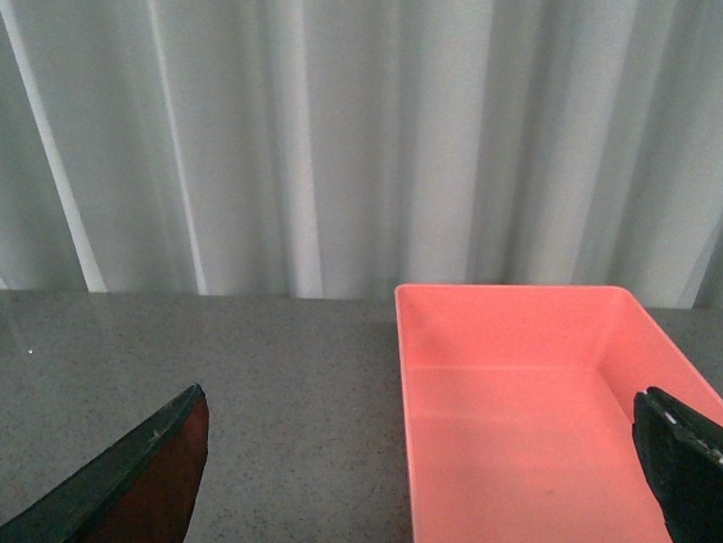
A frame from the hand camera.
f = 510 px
viewer distance to the bin near (x=524, y=422): 50 cm
farther one between the spot at pixel (x=642, y=361) and the spot at pixel (x=632, y=208): the spot at pixel (x=632, y=208)
the spot at pixel (x=86, y=46) or the spot at pixel (x=108, y=487) farther away: the spot at pixel (x=86, y=46)
distance camera to the spot at pixel (x=382, y=406): 52 cm
range the bin near (x=524, y=422) to the spot at pixel (x=108, y=487): 49 cm
the spot at pixel (x=145, y=473) distance from viewpoint: 8 cm
the spot at pixel (x=382, y=406) distance from the spot at pixel (x=632, y=208): 44 cm
